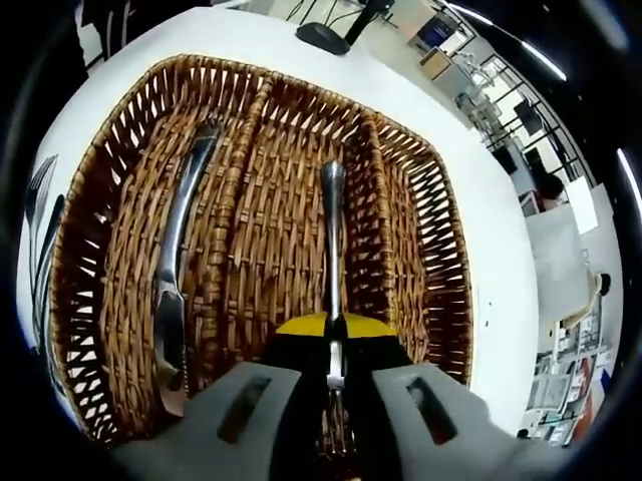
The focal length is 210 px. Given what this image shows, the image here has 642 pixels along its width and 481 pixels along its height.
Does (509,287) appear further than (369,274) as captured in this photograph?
Yes

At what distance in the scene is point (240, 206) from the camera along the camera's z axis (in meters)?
0.12

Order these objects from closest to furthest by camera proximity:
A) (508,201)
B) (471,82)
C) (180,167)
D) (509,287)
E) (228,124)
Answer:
1. (180,167)
2. (228,124)
3. (509,287)
4. (508,201)
5. (471,82)

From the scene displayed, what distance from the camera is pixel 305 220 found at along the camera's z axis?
14.2 cm

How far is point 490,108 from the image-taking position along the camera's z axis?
3.29 meters

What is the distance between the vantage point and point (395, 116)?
0.27m

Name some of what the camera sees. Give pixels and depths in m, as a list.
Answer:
- slim steel utensil (333, 230): 0.141 m
- steel knife (176, 271): 0.091 m
- brown wicker basket (251, 110): 0.101 m

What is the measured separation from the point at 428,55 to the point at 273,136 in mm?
5417

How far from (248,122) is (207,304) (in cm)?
9.0

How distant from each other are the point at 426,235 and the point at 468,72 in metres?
5.33

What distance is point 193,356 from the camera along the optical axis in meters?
0.08

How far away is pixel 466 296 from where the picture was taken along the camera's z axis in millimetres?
132

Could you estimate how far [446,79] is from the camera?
315.8 cm

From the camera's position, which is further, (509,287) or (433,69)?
(433,69)

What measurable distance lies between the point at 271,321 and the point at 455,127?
1.803ft

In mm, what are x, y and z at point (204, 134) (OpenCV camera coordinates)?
(-93, -66, 126)

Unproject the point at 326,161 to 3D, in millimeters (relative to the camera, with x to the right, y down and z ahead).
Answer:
(-4, -51, 170)

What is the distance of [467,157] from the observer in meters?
0.38
